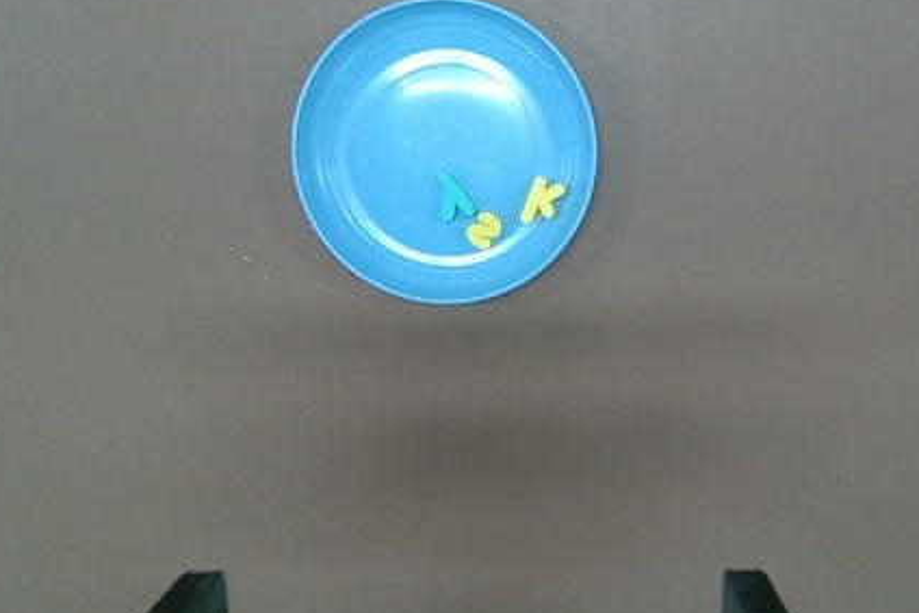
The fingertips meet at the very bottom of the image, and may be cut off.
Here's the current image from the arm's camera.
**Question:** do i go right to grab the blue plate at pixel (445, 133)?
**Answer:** No.

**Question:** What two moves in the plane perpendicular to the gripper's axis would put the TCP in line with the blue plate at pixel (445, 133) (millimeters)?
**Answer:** Left 48 millimeters / up 119 millimeters.

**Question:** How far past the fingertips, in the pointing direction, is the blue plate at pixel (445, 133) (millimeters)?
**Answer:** 409 millimeters.

